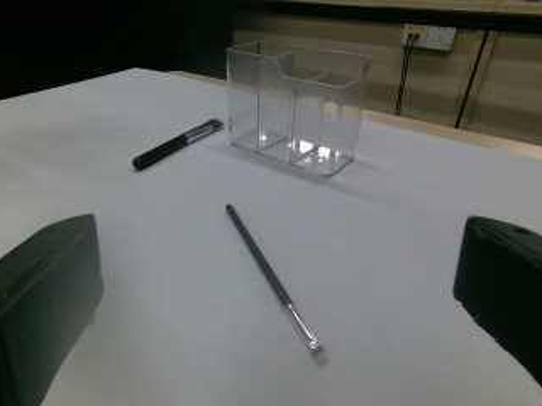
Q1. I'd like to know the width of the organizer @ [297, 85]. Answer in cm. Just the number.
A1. 13.0

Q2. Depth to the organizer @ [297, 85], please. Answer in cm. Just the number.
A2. 31.9

